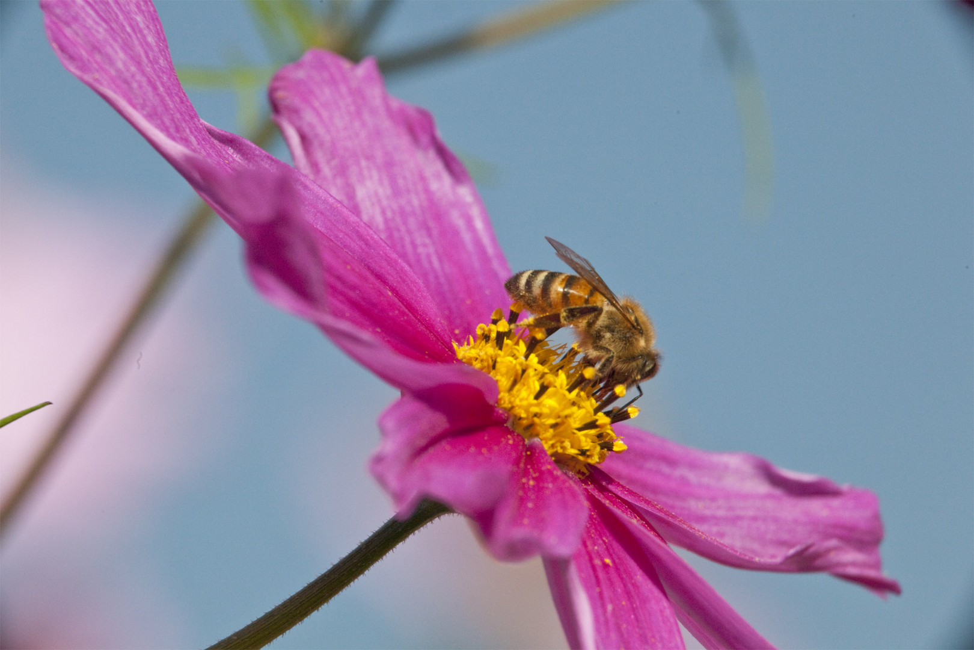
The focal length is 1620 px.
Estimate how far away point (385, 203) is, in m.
0.128
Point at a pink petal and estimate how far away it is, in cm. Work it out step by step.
Pixel: (750, 510)
Edges: (601, 466), (896, 583)
Size in the image = sqrt((896 - 601)^2 + (583 - 466)^2) = 317 px
Real size ≈ 2.5 cm
Distance = focal length * real size / size in the image = 1620 * 2.5 / 317 = 12.8 cm
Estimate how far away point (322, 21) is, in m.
0.154
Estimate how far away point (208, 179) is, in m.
0.095
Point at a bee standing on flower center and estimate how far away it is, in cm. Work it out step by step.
Pixel: (589, 319)
Edges: (529, 270), (653, 373)
Size in the image = sqrt((653 - 529)^2 + (373 - 270)^2) = 161 px
Real size ≈ 1.2 cm
Distance = focal length * real size / size in the image = 1620 * 1.2 / 161 = 12.1 cm
